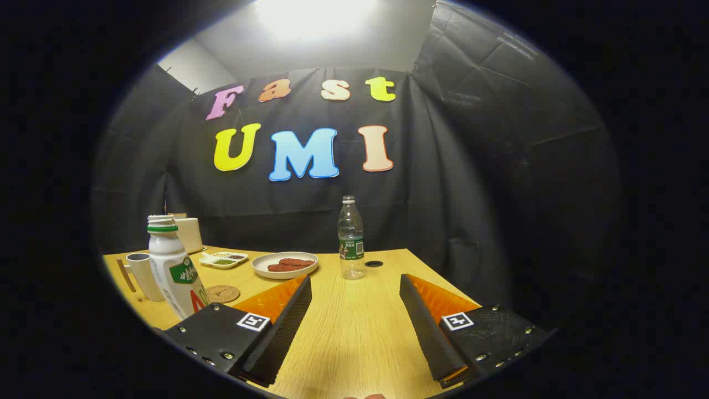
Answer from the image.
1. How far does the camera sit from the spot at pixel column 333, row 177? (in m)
About 0.808 m.
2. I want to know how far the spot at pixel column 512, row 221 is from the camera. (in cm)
Estimated at 59.7 cm.
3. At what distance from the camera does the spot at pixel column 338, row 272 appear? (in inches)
Looks like 17.5 in.
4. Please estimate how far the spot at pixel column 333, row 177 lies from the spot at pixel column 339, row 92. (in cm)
Best guess: 57.4 cm.
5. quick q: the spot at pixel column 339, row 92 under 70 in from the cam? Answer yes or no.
yes
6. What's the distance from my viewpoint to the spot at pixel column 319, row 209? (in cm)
Somewhere near 79.9 cm.
